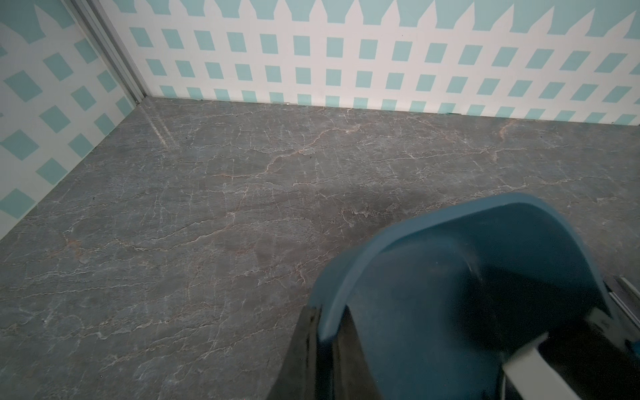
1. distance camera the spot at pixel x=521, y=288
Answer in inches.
5.7
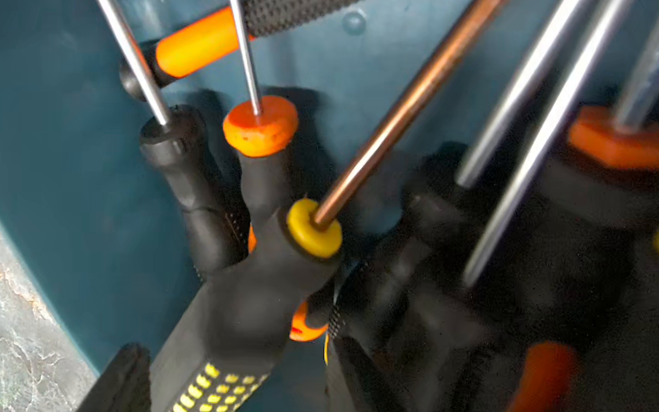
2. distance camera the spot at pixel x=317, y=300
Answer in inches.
4.7
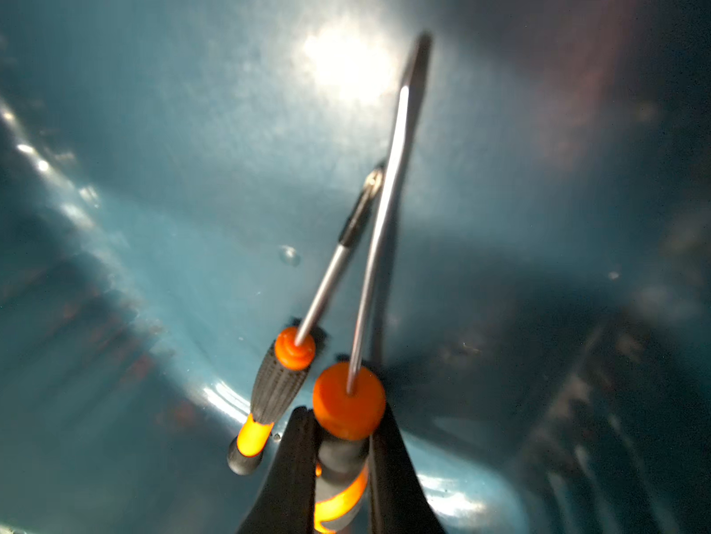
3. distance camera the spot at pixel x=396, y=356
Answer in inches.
3.2
